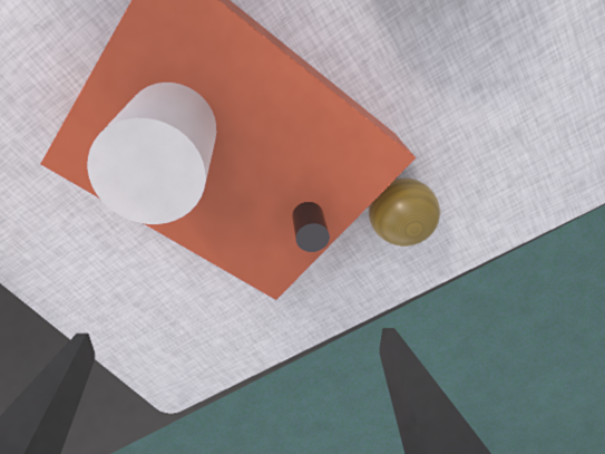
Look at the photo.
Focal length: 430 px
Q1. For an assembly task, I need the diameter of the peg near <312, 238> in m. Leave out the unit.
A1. 0.018

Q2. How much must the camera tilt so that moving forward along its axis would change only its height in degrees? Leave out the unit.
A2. 32

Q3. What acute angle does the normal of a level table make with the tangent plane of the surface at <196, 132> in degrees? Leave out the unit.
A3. 0

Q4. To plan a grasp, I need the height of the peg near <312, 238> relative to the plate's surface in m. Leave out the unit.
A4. 0.024

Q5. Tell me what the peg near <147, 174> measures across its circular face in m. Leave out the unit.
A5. 0.046

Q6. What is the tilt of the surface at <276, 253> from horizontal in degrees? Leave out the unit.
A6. 0

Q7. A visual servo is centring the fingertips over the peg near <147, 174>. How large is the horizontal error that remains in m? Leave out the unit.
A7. 0.042

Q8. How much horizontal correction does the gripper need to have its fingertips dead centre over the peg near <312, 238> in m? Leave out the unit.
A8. 0.049

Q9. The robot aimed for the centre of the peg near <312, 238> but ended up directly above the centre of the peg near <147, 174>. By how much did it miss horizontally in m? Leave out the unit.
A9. 0.090

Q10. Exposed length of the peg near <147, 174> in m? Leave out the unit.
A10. 0.057

